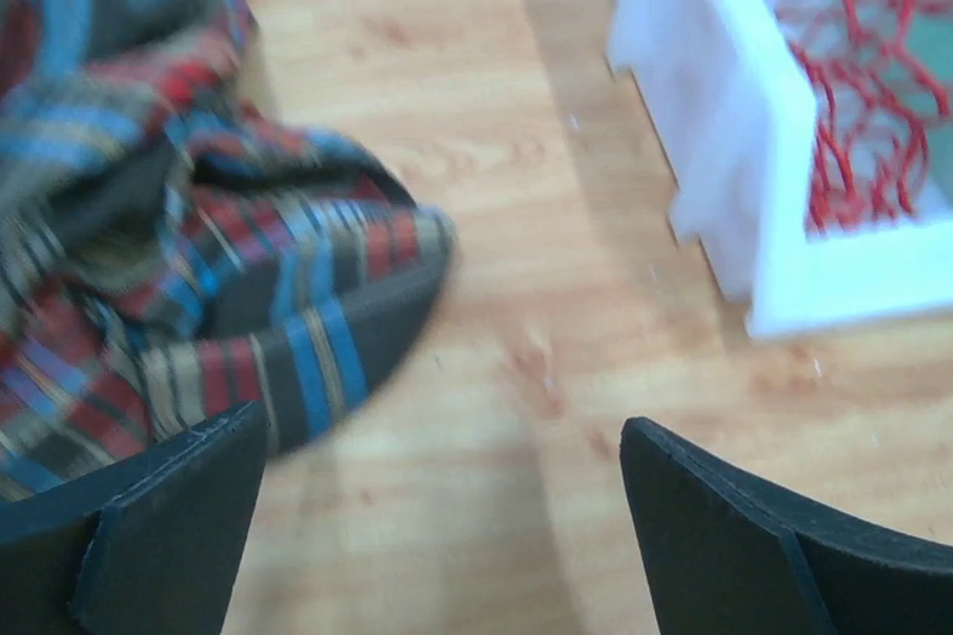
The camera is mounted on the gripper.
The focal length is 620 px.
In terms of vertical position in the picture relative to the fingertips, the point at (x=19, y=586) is further down.
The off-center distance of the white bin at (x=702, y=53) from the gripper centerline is 8.2 cm to the right.
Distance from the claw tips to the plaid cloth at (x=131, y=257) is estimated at 11.2 cm.
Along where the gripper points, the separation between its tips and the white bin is 12.1 cm.
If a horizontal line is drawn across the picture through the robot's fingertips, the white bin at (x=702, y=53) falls above it.
